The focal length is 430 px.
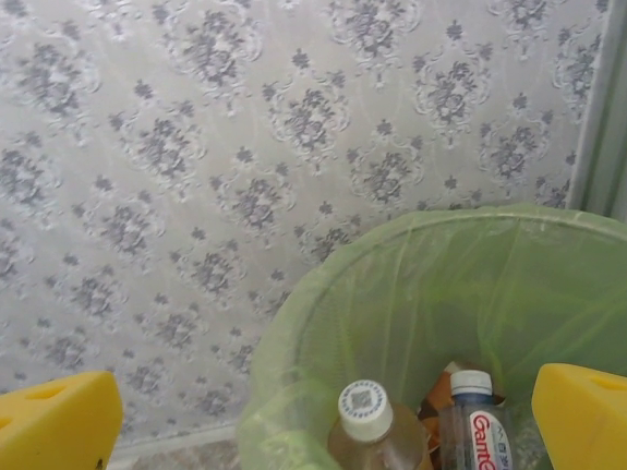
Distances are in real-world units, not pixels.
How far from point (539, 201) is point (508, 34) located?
0.17 m

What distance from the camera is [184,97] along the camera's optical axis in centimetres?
31.3

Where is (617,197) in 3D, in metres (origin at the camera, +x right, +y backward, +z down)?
(0.275, -0.374, -0.033)

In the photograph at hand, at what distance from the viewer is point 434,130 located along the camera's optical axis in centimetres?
35.2

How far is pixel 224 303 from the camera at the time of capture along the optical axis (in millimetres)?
431

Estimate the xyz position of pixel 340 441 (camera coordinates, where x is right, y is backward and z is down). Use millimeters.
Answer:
(16, -249, 120)

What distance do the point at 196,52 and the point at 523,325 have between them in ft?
1.11

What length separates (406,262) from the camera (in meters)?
0.33

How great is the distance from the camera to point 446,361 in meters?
0.39

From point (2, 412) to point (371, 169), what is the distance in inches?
12.66

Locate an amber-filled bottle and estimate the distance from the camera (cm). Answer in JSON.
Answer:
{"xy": [370, 440], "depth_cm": 24.5}

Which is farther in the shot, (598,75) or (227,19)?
(598,75)

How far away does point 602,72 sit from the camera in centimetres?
33.4

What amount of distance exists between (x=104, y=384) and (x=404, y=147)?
0.31 metres

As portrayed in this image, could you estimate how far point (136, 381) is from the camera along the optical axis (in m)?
0.48

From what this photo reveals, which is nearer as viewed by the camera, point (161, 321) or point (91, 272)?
point (91, 272)

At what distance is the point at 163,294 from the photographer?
1.361 feet
